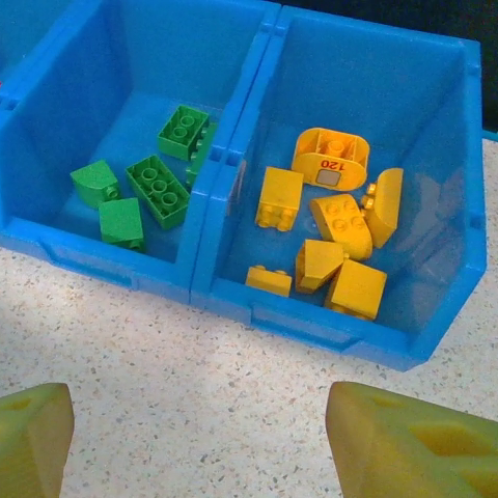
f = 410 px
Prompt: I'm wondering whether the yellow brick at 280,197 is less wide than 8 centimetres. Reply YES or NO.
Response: YES

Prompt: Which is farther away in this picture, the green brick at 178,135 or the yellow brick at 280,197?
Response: The green brick

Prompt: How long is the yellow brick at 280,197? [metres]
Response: Around 0.047 metres

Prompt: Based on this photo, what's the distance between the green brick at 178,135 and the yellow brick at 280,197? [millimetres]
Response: Around 119 millimetres

